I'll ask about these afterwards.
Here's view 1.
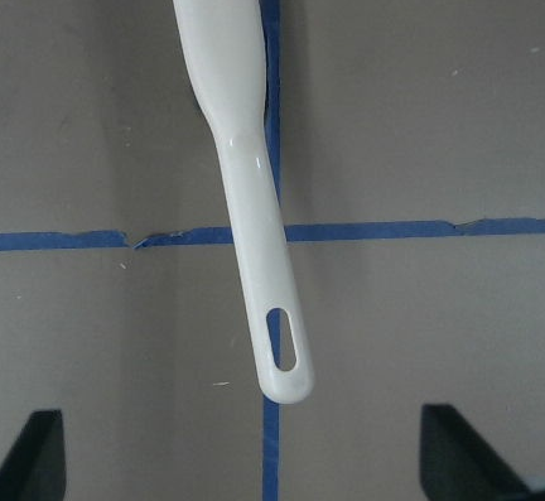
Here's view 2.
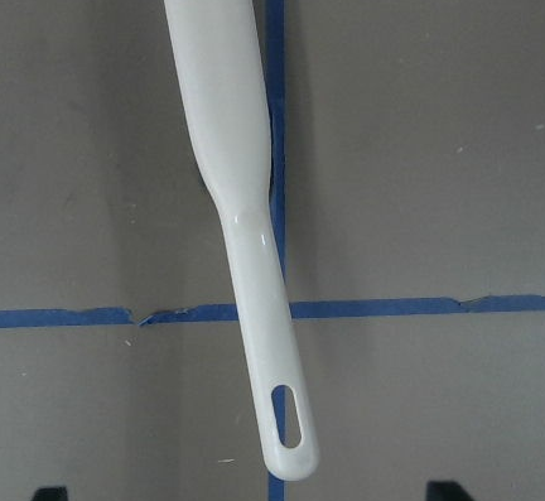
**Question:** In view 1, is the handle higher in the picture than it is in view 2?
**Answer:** yes

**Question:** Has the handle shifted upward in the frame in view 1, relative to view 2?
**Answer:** yes

